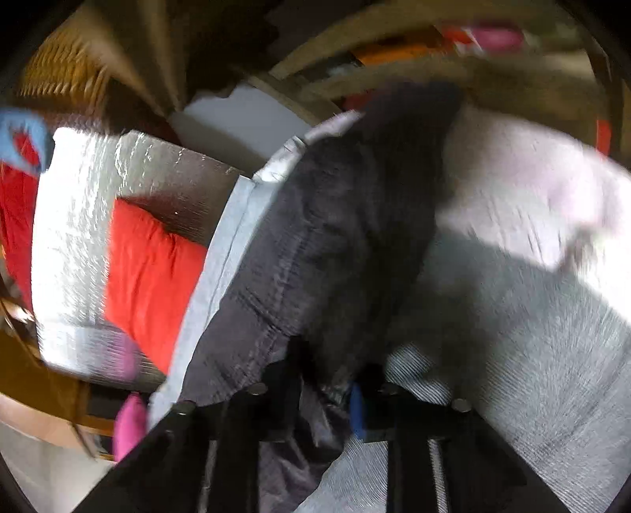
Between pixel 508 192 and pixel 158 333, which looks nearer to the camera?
pixel 508 192

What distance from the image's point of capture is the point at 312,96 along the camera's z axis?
49.1 cm

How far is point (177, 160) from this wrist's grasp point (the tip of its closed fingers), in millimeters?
620

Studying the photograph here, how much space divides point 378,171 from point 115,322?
31.02 inches

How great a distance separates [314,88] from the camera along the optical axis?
17.90 inches

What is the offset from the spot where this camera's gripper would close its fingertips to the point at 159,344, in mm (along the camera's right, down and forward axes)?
(-394, 133, 362)

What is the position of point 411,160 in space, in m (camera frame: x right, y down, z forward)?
(0.048, -0.060, 0.108)

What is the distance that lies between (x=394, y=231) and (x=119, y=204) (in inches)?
26.35

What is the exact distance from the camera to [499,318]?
76 millimetres

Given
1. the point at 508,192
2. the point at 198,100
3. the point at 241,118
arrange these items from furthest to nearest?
the point at 241,118 > the point at 198,100 > the point at 508,192

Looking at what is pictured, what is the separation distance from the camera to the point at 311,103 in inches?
21.07

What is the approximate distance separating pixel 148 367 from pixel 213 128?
90.6 centimetres

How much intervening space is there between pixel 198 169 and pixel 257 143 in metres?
0.178

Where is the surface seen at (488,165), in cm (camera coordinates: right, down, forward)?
(8.7, -5.7, 9.2)

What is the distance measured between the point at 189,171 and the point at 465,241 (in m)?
0.652

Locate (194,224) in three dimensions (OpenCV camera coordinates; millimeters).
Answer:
(-353, -146, 615)

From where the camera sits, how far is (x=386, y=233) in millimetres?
106

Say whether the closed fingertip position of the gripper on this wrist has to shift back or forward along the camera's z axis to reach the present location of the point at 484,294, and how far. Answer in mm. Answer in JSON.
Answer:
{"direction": "back", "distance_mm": 45}

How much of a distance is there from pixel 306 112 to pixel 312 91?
0.082 metres

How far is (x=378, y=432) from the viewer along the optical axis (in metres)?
0.061

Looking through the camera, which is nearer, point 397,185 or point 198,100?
point 397,185

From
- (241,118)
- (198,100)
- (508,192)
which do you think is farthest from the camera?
(241,118)

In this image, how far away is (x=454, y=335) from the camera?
0.089 m

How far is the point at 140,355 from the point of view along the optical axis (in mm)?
719

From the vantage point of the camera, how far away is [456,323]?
0.090 metres

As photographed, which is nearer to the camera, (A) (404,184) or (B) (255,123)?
(A) (404,184)

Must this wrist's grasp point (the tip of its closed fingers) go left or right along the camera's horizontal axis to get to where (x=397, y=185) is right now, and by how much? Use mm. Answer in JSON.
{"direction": "right", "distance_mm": 37}
